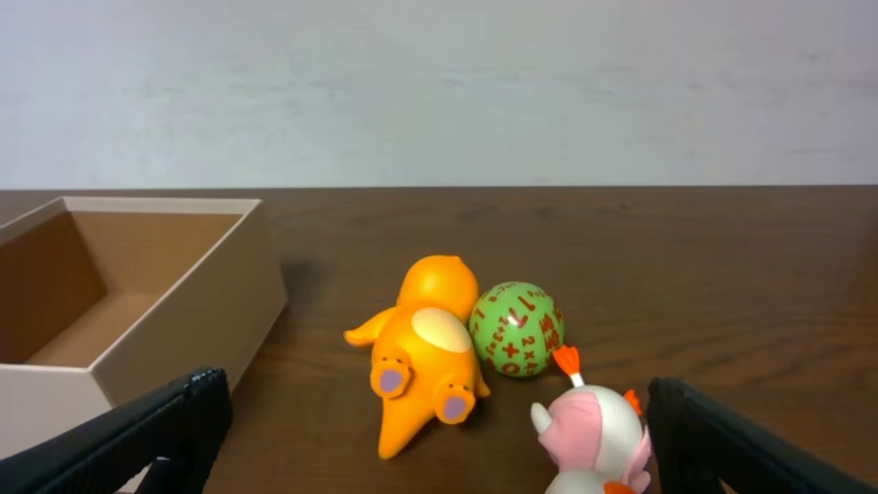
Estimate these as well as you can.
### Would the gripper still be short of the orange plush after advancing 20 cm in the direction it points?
No.

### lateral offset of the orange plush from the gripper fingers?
Left by 0.5 cm.

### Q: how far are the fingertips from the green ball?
19.5 cm.

